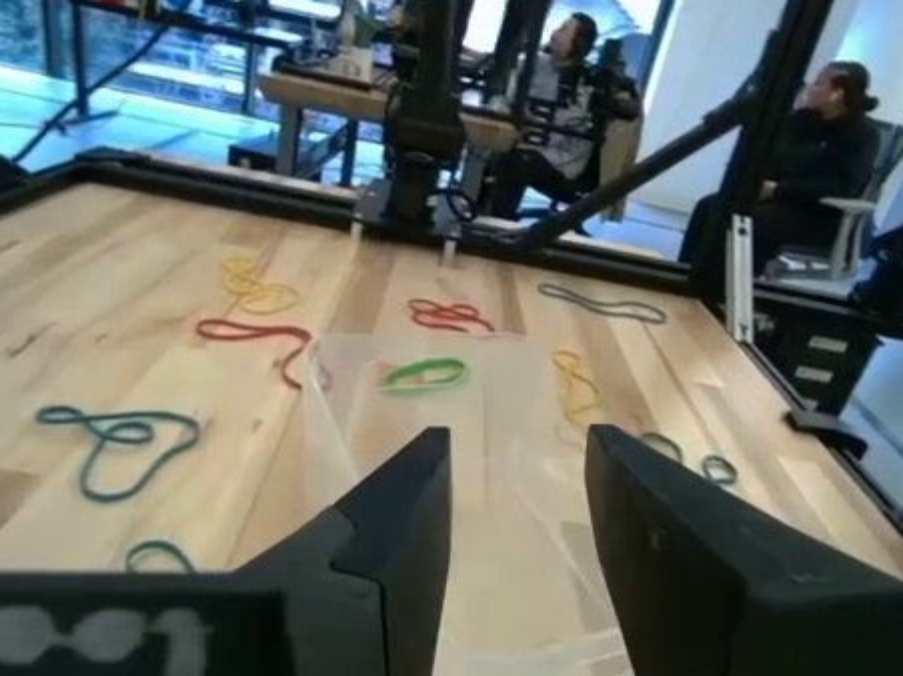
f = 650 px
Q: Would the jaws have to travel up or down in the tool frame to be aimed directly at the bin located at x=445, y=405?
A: It's down in the gripper's frame.
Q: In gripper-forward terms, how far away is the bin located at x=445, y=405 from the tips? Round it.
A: 31 cm or so.
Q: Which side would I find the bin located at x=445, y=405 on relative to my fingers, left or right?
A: Left, as far as I can tell.
